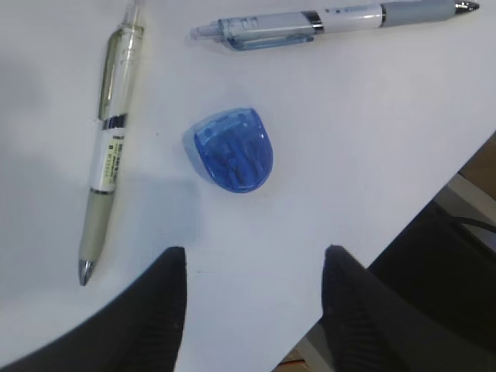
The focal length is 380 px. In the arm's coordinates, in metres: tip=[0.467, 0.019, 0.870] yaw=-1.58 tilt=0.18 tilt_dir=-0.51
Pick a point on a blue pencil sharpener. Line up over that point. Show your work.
Blue pencil sharpener: at (233, 151)
Spot straight below the gripper: (238, 193)
Error right in the image ≈ -0.004 m
Error up in the image ≈ 0.026 m
Image right, in the arm's axes = (cos(yaw), sin(yaw)) = (cos(-1.58), sin(-1.58)) = (-0.009, -1.000)
Image up, in the arm's axes = (-sin(yaw), cos(yaw)) = (1.000, -0.009)
Move = error right × image right + error up × image up = -0.004 × (-0.009, -1.000) + 0.026 × (1.000, -0.009) = (0.026, 0.004) m
Target = tip + move = (0.467, 0.019) + (0.026, 0.004) = (0.493, 0.023) m
Distance to move = √(0.026² + 0.004²) = 0.026 m
Already lined up (within 0.02 m)? 0.026 ≥ 0.02, so no
